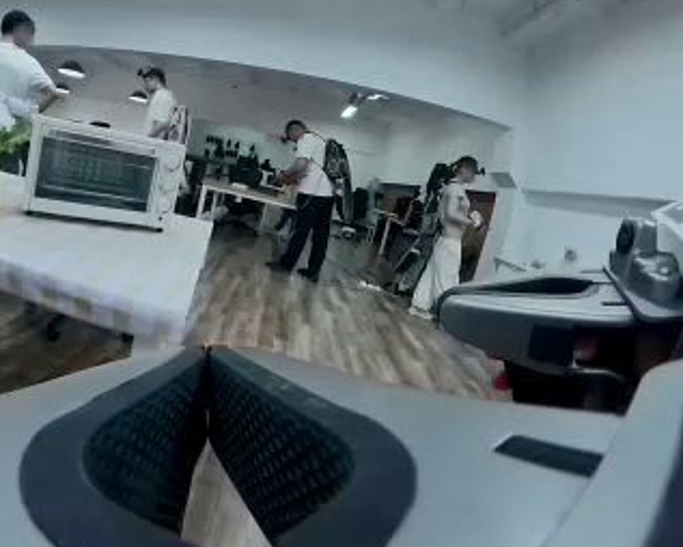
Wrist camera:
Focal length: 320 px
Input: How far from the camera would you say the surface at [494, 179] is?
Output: 4.91 m
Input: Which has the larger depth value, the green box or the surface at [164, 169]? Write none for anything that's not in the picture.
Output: none
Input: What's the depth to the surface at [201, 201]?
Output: 3.72 m
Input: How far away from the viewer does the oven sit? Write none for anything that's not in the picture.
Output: 0.73 m
